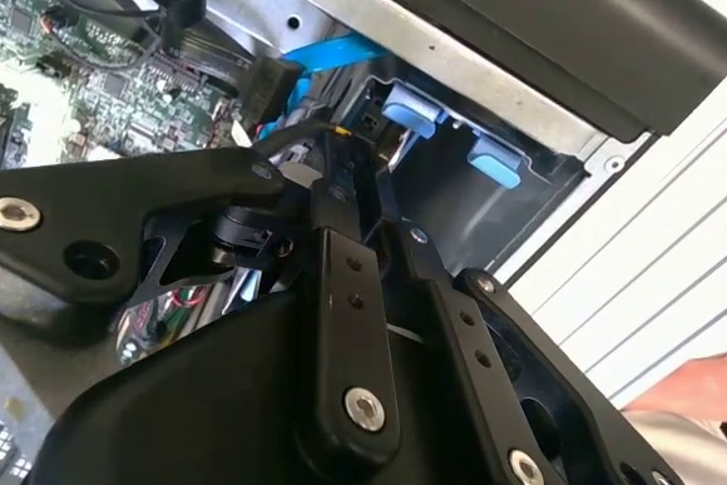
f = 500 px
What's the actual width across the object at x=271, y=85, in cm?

Approx. 1.1 cm

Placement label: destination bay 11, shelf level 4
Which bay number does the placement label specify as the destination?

The label specifies bay 11.

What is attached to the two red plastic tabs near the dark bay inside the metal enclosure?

The tabs are blue, not red.

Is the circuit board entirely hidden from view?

No, part of the circuit board is visible.

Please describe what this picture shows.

A black mechanical gripper reaches into an open metal enclosure containing a green circuit board, cables and blue plastic tabs, with a white ridged surface and part of a person's skin visible to the right.

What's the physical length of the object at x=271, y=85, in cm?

Approx. 1.7 cm

